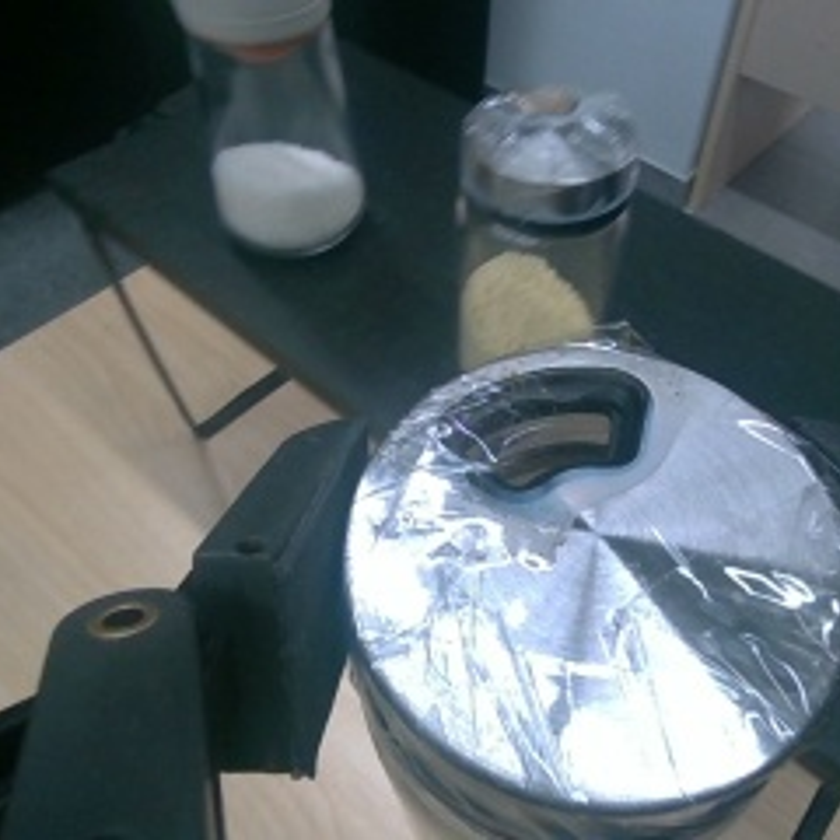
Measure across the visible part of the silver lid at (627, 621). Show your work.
Physical span ≈ 5.3 cm
Endpoints: (382, 450), (798, 741)
Span in the image = sqrt((798 - 382)^2 + (741 - 450)^2) = 508 px
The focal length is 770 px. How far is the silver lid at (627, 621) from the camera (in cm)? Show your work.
Distance from the camera = focal length * physical span / span in the image = 770 * 5.3 / 508 = 8.0 cm
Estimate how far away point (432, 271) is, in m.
0.393
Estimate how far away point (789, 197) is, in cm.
190.1
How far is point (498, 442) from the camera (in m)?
0.092
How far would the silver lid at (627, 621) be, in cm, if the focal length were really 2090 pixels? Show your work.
Distance from the camera = focal length * physical span / span in the image = 2090 * 5.3 / 508 = 21.8 cm
